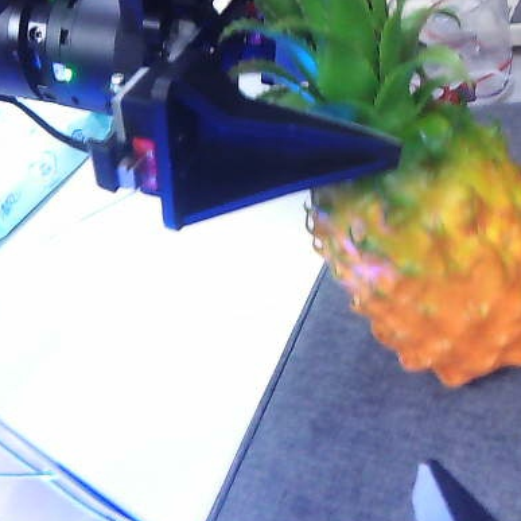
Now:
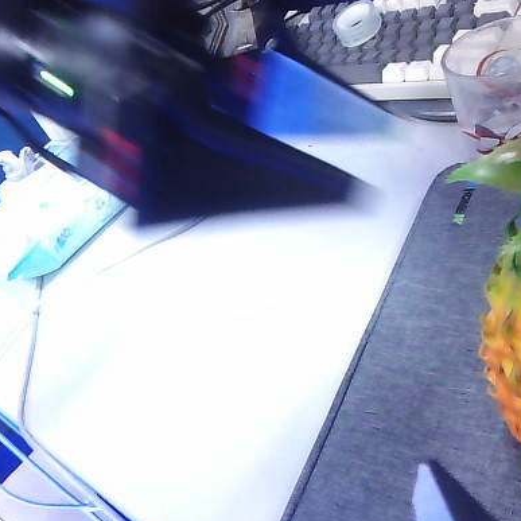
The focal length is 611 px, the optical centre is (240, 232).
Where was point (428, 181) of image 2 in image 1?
hidden
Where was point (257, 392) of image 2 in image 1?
[209, 346]
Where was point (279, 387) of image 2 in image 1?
[230, 339]
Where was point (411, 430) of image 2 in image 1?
[358, 370]
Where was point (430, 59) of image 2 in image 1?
hidden
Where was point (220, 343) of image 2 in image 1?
[171, 301]
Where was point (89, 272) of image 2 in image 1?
[37, 238]
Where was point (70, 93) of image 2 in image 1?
moved
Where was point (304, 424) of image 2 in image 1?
[256, 373]
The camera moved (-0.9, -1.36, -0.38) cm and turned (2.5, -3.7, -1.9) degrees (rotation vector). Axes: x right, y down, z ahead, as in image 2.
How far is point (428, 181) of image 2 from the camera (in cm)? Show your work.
Match in image 1: hidden, so can't triangulate
Estimated depth ≈ 50.1 cm
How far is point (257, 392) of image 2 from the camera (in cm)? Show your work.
Match in image 1: (209, 346)
Lens distortion: small
Without the rotation = (209, 346) rotated by (-2.5, 3.7, 1.9) degrees = (244, 373)
Parallax in y = 373 - 392 = -19 px
Pixels from centre = 373 - 232 = 141 px
Depth = (focal length · move down - pixels from centre · move ahead) / parallax = (611 · (-1.36) - 141 · (-0.38)) / (-19) = (-830.96 - (-53.58)) / (-19) = -777.38 / (-19) = 40.9 cm
